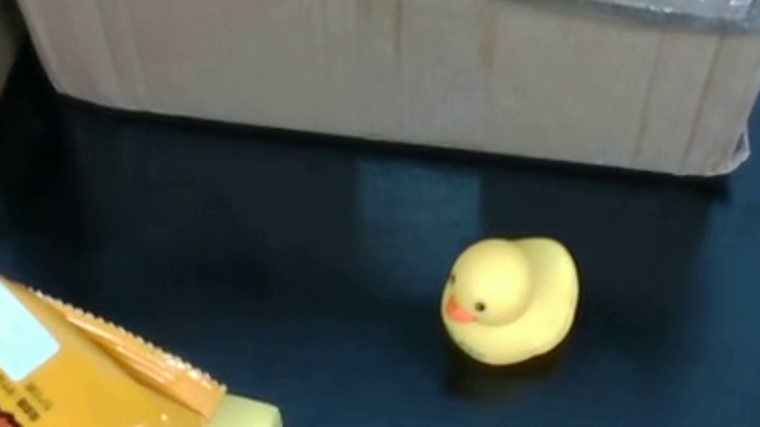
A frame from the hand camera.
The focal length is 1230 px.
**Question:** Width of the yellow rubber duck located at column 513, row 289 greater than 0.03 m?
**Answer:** Yep

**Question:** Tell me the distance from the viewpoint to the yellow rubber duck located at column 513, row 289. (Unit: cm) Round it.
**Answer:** 42 cm

